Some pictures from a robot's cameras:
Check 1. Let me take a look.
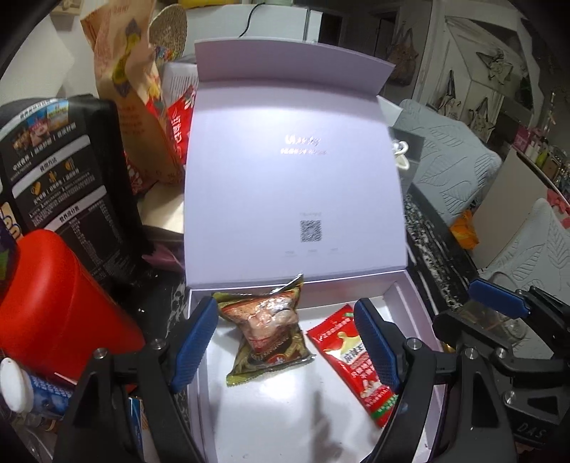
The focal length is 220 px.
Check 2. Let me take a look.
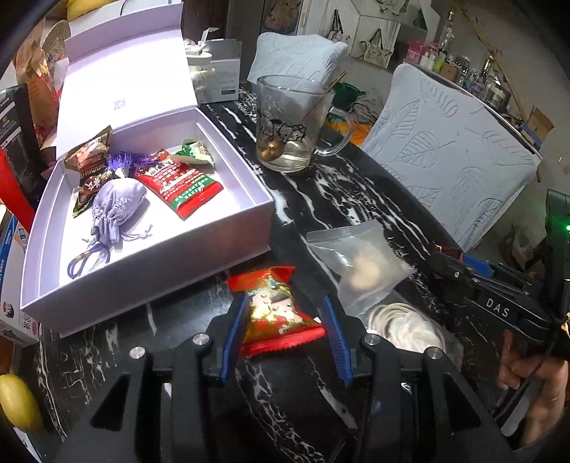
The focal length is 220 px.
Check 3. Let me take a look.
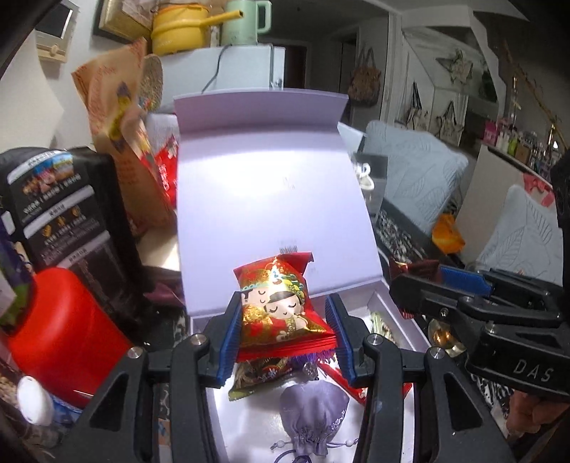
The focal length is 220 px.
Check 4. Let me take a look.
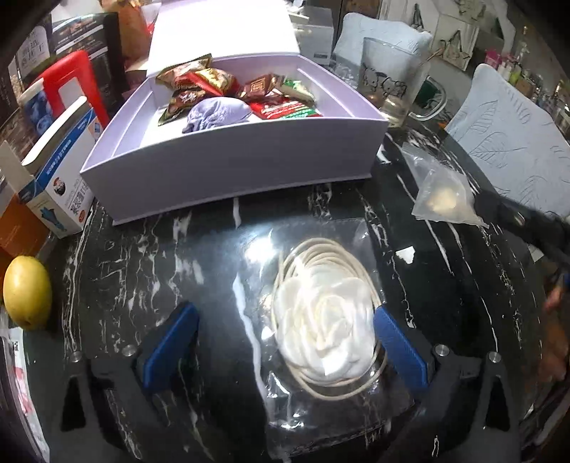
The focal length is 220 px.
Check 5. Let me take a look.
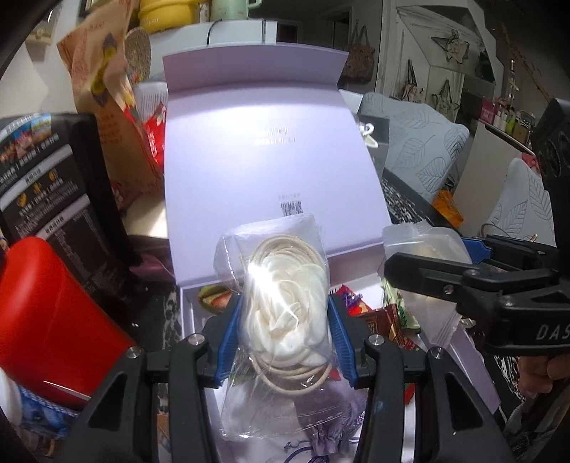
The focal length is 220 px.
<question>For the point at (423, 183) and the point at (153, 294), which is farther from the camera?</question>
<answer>The point at (423, 183)</answer>
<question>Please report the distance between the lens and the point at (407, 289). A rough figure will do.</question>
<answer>Roughly 10 cm</answer>
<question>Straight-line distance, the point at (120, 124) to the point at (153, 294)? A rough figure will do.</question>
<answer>Roughly 19 cm</answer>
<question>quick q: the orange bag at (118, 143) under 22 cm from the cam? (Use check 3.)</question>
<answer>Yes</answer>
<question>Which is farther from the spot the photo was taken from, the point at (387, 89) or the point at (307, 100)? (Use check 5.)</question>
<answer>The point at (387, 89)</answer>
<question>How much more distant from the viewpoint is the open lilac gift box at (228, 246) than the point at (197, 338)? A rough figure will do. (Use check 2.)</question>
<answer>Roughly 8 cm</answer>
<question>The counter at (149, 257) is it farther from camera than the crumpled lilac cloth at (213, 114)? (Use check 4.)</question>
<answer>No</answer>
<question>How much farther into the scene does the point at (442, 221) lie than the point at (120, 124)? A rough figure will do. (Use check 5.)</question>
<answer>Roughly 23 cm</answer>
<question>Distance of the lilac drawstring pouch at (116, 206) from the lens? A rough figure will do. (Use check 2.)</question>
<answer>Roughly 16 cm</answer>
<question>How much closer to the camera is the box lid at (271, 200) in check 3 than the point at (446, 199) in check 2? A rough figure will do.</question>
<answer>17 cm</answer>
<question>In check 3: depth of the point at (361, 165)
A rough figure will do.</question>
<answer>Roughly 30 cm</answer>
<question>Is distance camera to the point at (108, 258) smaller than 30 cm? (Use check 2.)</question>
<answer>Yes</answer>
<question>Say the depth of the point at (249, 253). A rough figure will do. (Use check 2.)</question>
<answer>Roughly 18 cm</answer>
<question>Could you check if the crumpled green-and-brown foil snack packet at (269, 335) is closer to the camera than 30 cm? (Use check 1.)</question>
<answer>Yes</answer>
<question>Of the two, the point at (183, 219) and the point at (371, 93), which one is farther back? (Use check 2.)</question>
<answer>The point at (371, 93)</answer>
